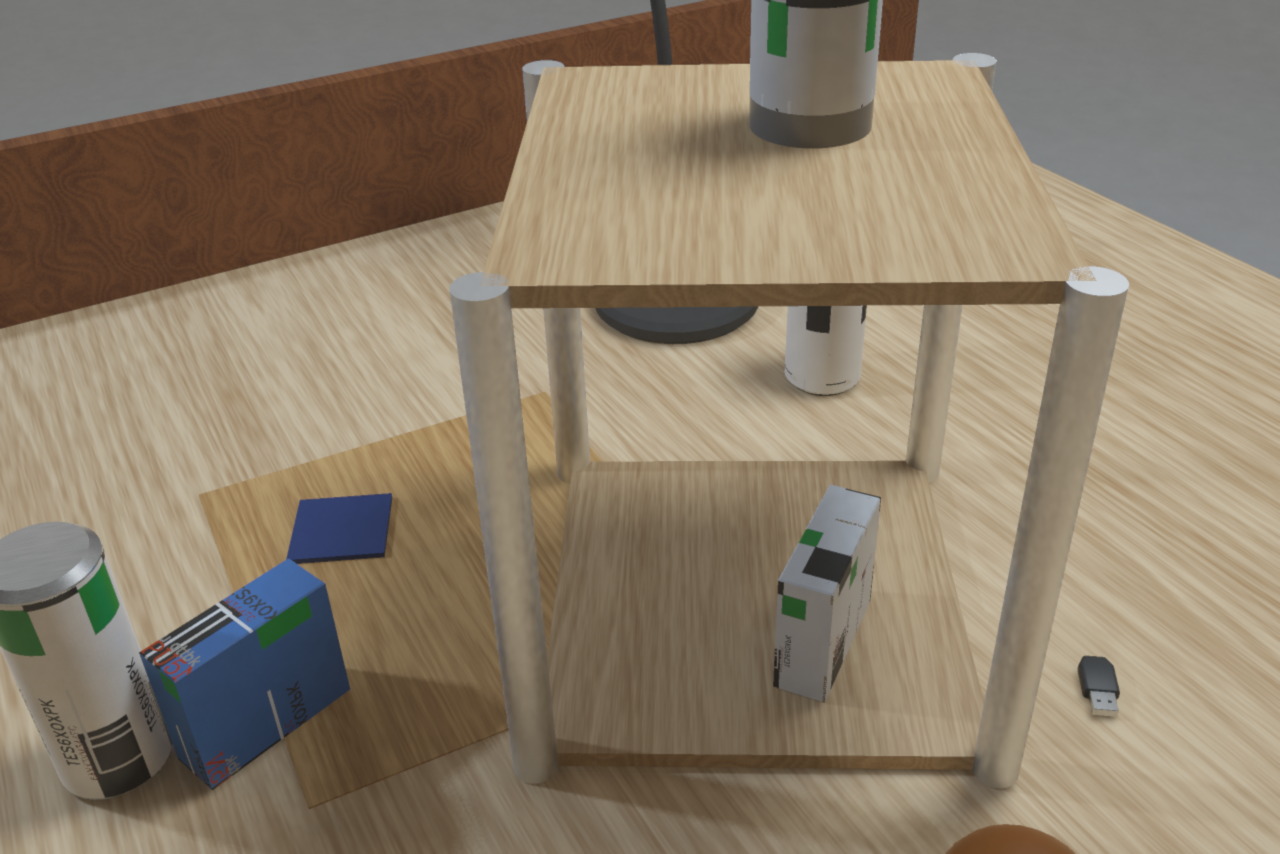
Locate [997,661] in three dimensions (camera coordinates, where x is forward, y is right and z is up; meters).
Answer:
(0.541, 0.156, -0.103)

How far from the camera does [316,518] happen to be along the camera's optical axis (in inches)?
29.59

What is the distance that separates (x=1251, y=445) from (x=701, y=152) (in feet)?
1.52

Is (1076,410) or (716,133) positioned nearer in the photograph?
(1076,410)

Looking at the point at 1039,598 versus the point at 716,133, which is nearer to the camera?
the point at 1039,598

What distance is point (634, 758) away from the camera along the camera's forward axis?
59.2 centimetres

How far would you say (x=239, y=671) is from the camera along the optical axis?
57.5 centimetres

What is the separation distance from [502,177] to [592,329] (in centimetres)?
25.1

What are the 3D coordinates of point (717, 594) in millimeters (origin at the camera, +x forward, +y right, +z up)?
(678, 43, -92)

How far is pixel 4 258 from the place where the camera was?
3.080 ft

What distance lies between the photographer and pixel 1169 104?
3.00 metres

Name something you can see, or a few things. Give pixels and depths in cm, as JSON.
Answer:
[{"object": "tile", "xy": [340, 528], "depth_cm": 74.3}, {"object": "can", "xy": [78, 661], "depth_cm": 53.8}]

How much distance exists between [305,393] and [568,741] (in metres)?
0.39

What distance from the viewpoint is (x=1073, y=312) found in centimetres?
43.6

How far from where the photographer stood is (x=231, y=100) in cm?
97.0

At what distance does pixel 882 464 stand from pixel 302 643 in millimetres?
367

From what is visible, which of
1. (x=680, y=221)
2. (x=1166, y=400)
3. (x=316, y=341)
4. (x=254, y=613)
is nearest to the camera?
(x=680, y=221)

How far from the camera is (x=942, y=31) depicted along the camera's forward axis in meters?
3.50
